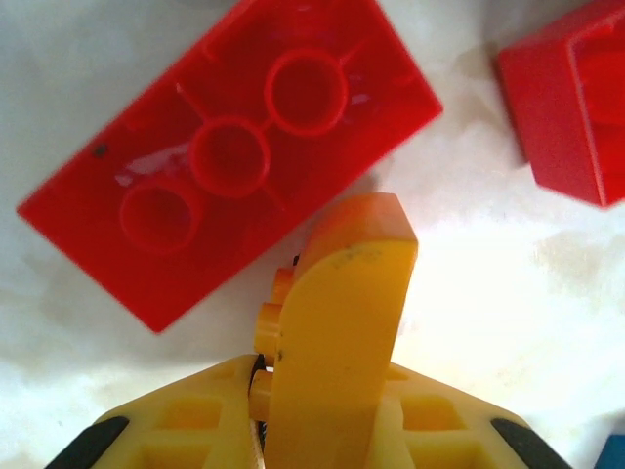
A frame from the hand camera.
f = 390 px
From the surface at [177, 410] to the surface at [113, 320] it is 3.8 centimetres.
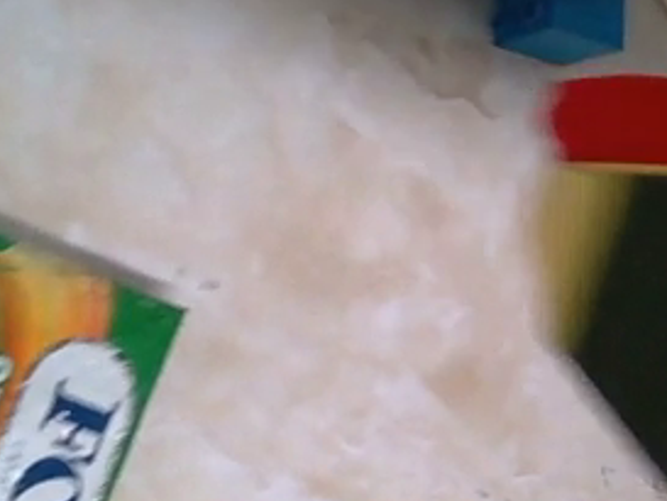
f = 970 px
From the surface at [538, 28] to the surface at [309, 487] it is 18.1 centimetres.
